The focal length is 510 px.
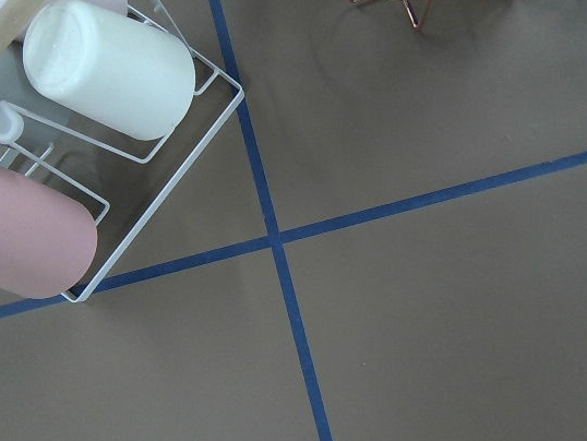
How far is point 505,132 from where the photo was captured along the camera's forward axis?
0.417 m

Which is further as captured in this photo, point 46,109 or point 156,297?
point 156,297

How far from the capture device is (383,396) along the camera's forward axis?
0.402 metres

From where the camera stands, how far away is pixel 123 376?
1.370ft

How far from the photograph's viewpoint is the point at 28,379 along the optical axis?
16.65 inches

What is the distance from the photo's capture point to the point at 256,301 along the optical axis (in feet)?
1.367

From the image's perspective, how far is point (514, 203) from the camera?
411 millimetres

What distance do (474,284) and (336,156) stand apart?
152mm

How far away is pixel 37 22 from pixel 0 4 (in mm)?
28

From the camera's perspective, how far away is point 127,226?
0.431 metres

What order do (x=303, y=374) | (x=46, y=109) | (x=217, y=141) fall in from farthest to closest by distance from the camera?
1. (x=217, y=141)
2. (x=303, y=374)
3. (x=46, y=109)

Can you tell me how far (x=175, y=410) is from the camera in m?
0.412

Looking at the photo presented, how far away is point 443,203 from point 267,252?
0.491 feet

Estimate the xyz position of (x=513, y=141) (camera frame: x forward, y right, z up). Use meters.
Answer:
(0.416, 0.180, 0.065)

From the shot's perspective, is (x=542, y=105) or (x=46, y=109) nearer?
(x=46, y=109)

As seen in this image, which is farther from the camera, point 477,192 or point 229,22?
point 229,22

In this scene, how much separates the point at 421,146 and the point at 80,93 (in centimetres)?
26.3

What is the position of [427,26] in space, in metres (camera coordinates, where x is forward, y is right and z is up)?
(0.431, 0.113, 0.164)

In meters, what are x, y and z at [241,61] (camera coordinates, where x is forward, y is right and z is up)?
(0.440, -0.045, 0.137)

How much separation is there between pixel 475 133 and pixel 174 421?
1.119 ft

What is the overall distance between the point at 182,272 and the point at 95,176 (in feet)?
0.371

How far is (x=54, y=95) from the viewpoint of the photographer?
28.9 centimetres

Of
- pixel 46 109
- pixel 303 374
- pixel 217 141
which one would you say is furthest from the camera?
pixel 217 141
